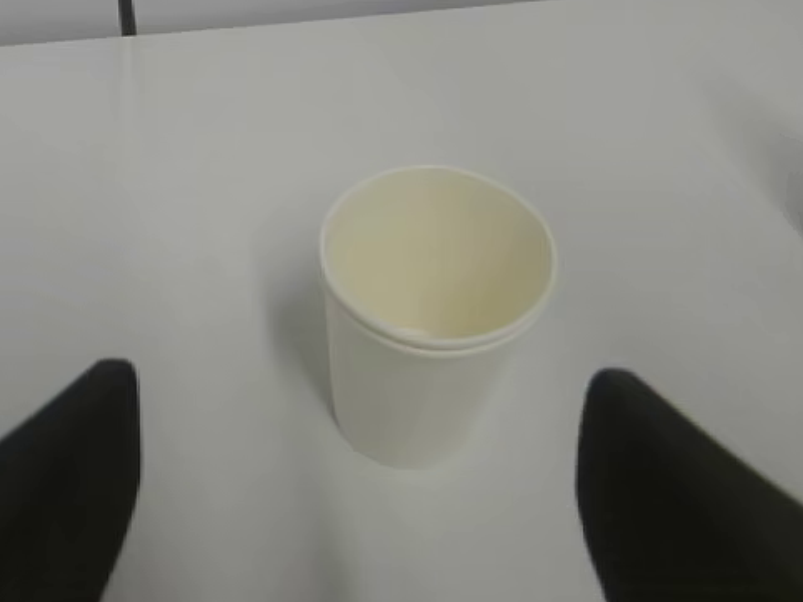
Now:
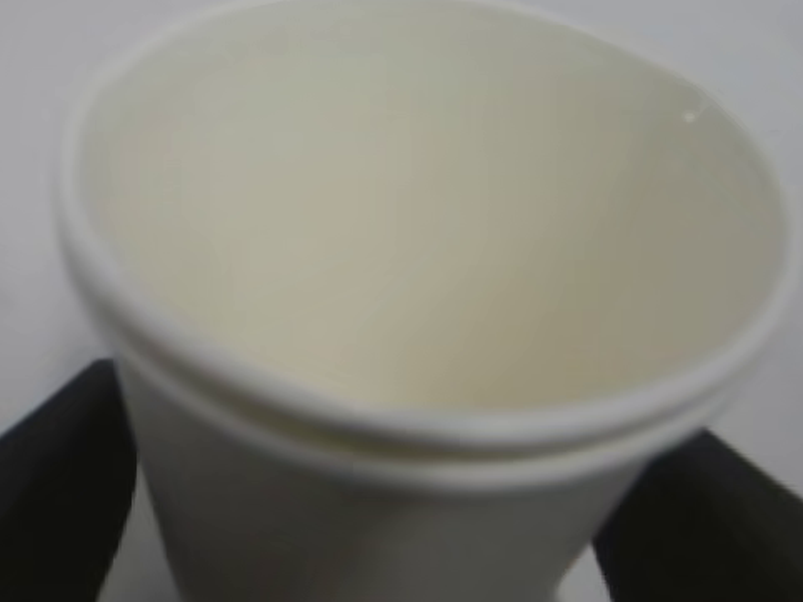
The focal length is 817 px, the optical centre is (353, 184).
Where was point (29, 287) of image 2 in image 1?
[229, 265]
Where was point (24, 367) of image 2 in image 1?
[236, 306]
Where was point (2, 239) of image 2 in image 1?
[210, 237]
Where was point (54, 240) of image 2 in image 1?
[236, 238]
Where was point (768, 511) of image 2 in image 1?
on the gripper
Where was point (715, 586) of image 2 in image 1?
on the gripper
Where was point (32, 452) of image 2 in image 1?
on the gripper
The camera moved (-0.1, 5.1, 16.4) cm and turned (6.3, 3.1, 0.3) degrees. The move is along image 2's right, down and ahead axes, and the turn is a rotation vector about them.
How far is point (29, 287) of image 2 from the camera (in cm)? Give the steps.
In image 1: (229, 265)
Lens distortion: small
Without the rotation = (229, 265) rotated by (-6.3, -3.1, -0.3) degrees = (181, 359)
Disparity in x = 181 - 29 = 152 px
Pixels from centre = 181 - 353 = -172 px
Depth = (focal length * move right - pixels from centre * move ahead) / disparity = (817 * (-0.1) - (-172) * 16.4) / 152 = (-81.7 - (-2820.8)) / 152 = 2739.1 / 152 = 18.0 cm
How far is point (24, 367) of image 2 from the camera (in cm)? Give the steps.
In image 1: (236, 306)
Lens distortion: small
Without the rotation = (236, 306) rotated by (-6.3, -3.1, -0.3) degrees = (188, 402)
Disparity in x = 188 - 24 = 164 px
Pixels from centre = 188 - 353 = -165 px
Depth = (focal length * move right - pixels from centre * move ahead) / disparity = (817 * (-0.1) - (-165) * 16.4) / 164 = (-81.7 - (-2706)) / 164 = 2624.3 / 164 = 16.0 cm
